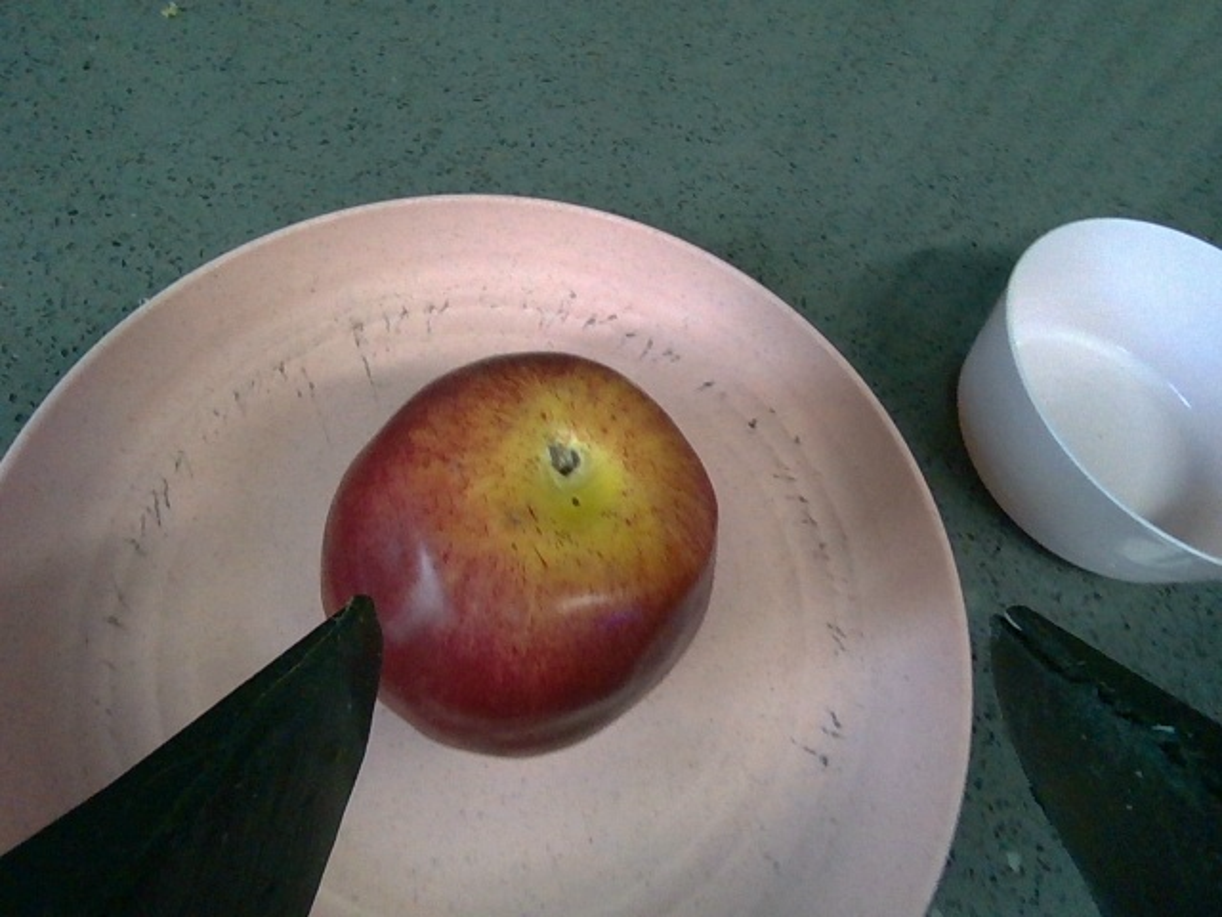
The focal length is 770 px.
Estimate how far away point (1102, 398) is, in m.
0.260
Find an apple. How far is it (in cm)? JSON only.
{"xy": [524, 524], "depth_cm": 12.5}
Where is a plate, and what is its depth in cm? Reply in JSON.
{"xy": [783, 778], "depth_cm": 18.2}
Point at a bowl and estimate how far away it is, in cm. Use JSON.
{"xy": [1093, 371], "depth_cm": 26.5}
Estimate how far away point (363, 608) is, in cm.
9.7
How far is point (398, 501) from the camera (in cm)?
12.8
